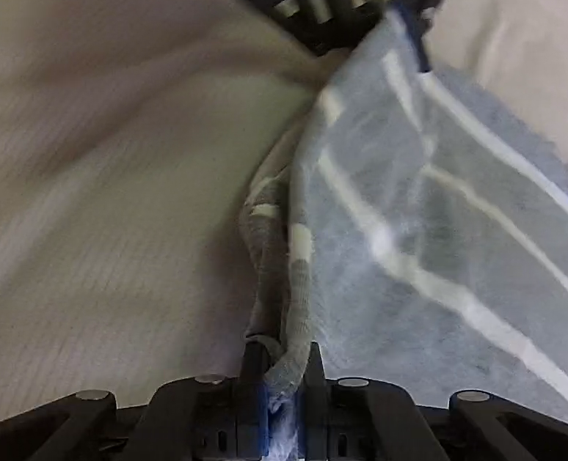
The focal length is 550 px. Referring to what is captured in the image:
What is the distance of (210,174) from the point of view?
211 millimetres

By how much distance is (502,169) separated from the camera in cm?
31.3

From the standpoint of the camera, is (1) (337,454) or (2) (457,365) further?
(2) (457,365)

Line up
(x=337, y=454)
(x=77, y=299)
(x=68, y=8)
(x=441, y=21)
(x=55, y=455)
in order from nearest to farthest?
(x=55, y=455) < (x=337, y=454) < (x=77, y=299) < (x=68, y=8) < (x=441, y=21)

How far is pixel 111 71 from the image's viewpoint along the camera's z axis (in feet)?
0.715

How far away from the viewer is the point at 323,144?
21.9 cm

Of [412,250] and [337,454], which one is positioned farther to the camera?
[412,250]

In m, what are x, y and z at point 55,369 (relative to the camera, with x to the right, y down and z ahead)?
(-0.071, 0.043, 0.156)

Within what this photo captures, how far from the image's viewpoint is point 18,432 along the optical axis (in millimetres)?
76

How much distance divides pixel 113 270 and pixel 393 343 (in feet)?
0.340

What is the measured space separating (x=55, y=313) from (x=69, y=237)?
0.028 m

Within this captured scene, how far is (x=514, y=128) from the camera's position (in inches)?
13.35

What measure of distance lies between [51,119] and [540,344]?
25.2 centimetres

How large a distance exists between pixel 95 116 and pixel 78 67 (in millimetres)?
27

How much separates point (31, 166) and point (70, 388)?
0.269ft

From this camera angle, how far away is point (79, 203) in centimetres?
18.6

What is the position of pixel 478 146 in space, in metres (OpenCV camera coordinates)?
(0.116, -0.050, 0.312)

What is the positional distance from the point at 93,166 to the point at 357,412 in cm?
14.2

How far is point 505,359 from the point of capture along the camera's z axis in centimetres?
23.8

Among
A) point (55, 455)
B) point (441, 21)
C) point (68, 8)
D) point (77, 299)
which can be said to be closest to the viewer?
point (55, 455)

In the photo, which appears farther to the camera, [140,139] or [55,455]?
[140,139]

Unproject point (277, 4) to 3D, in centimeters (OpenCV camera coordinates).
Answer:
(-0.3, -10.2, 23.3)

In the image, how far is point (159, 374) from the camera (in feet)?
0.553
